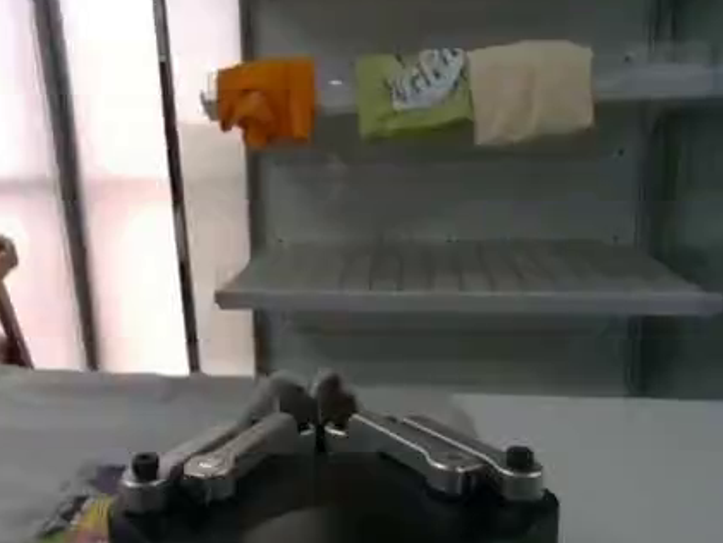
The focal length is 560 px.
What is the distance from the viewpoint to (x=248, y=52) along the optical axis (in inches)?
54.38

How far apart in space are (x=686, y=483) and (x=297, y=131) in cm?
78.0

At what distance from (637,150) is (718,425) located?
3.303 ft

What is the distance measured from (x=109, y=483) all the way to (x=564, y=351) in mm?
1237

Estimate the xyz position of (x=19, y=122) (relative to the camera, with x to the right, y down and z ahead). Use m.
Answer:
(-1.125, -0.490, 1.728)

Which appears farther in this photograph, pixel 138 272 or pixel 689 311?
pixel 138 272

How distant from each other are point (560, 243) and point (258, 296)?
2.447 ft

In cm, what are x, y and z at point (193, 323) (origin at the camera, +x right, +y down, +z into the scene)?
(-31.3, 9.7, 101.0)

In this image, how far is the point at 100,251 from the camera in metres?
1.80

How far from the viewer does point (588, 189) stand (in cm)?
137.4

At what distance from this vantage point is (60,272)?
183.8cm

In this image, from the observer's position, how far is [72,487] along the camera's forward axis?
38.7 centimetres

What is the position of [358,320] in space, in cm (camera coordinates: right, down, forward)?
(-1.3, 12.6, 145.4)

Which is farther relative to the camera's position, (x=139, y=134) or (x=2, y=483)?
(x=139, y=134)

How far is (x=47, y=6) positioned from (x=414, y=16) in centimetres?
114.7

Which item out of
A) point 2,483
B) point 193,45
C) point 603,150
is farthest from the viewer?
point 193,45

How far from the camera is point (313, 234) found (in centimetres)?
145.2

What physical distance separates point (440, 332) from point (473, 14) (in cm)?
75.4

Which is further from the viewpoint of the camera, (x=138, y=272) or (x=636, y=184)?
(x=138, y=272)

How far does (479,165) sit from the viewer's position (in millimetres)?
1379

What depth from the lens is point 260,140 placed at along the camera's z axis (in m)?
1.01

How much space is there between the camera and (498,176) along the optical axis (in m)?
1.38

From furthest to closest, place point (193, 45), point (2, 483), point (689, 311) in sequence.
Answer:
1. point (193, 45)
2. point (689, 311)
3. point (2, 483)
